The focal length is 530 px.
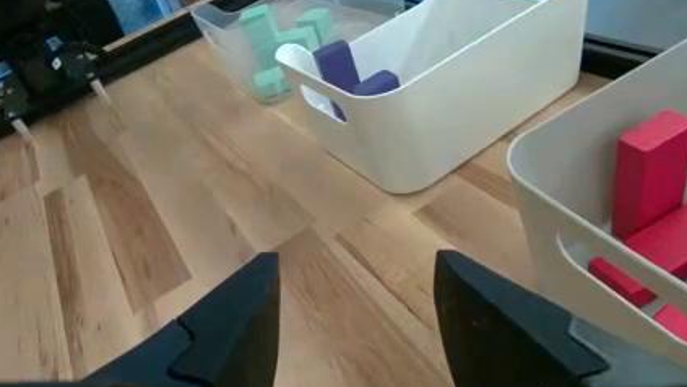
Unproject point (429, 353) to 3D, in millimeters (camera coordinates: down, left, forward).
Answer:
(77, -41, 257)

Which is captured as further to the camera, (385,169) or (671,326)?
(385,169)

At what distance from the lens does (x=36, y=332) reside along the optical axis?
34.2 cm

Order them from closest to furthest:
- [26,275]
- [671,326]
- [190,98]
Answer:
[671,326], [26,275], [190,98]

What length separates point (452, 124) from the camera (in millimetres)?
332

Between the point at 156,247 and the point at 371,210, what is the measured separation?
16.1 cm

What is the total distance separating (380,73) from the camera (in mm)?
317

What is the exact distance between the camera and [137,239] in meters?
0.39

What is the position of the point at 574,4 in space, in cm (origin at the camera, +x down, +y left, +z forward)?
(-12.3, -14.9, 34.6)

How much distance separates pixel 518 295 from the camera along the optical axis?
0.09m

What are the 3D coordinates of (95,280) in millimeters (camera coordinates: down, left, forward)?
(62, 178, 369)

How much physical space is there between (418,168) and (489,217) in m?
0.05

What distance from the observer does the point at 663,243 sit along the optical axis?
0.25m

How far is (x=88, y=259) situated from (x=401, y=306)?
0.821 ft

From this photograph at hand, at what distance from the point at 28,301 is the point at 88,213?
0.311 ft

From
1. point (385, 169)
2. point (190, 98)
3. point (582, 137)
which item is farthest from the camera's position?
point (190, 98)

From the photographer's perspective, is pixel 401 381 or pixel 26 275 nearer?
pixel 401 381

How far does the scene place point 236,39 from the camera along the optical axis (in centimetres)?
49.4

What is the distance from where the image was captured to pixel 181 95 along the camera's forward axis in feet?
1.93

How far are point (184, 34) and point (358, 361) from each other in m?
0.60

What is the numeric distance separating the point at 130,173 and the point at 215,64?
21.1cm

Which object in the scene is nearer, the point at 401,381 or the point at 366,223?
the point at 401,381

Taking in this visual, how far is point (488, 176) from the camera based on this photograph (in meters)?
0.34
